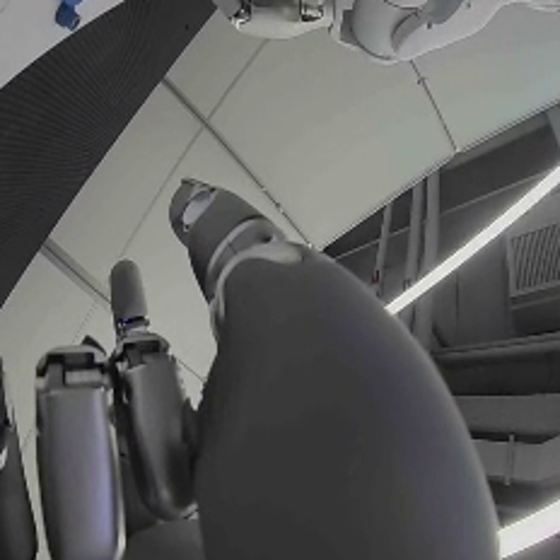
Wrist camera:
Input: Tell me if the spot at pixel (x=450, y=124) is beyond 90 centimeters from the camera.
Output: Yep
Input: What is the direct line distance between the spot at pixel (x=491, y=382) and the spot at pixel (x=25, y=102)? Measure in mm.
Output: It's about 3170 millimeters.
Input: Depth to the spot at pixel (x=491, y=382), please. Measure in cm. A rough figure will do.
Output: I'd say 249 centimeters.
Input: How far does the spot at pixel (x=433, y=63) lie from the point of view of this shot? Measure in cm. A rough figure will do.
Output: The camera is 144 centimeters from the spot at pixel (x=433, y=63).
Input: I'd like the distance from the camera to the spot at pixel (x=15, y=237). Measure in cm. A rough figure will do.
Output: 50 centimeters from the camera.
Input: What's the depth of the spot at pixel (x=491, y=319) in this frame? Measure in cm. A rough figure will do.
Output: Its depth is about 269 centimeters.
